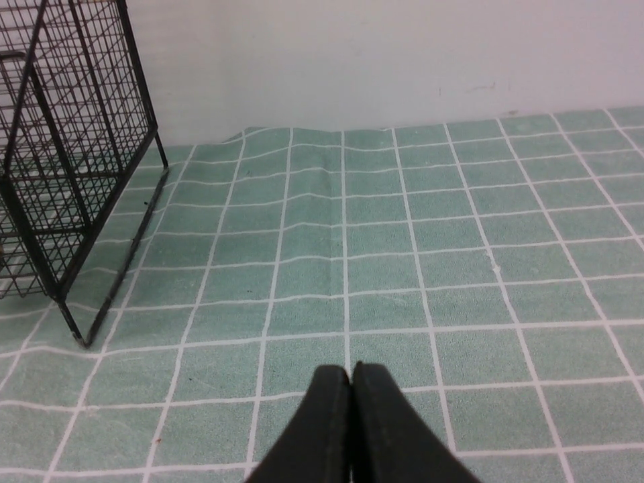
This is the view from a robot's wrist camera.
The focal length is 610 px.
Of the surface at x=535, y=178 and the surface at x=312, y=318, the one in front from the camera's view is the surface at x=312, y=318.
The distance between the lens and the surface at x=239, y=235 is 452 mm.
Along the camera's viewing axis, the surface at x=465, y=426 is 310 mm out.
Seen from the camera, of the surface at x=290, y=74 and the surface at x=627, y=414 the further one is the surface at x=290, y=74.
From the lens, the surface at x=268, y=31 is about 514 mm away.
